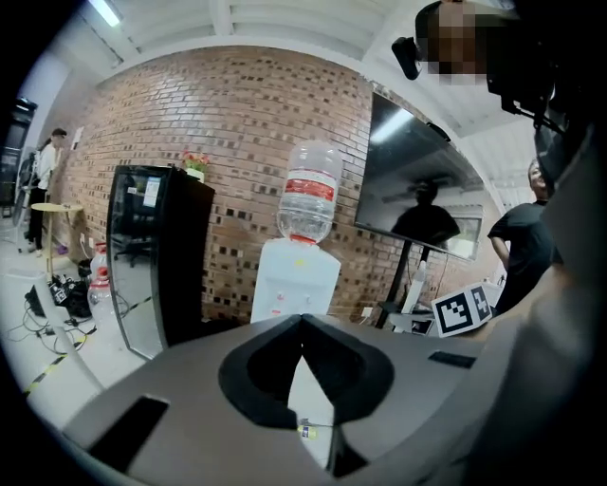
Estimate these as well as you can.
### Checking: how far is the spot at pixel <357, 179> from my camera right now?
around 37.7 in

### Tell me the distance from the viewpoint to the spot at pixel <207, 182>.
around 30.7 in

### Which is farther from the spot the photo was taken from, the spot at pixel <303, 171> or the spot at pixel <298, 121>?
the spot at pixel <298, 121>

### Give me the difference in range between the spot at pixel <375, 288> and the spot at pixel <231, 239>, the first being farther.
around 10.0 in

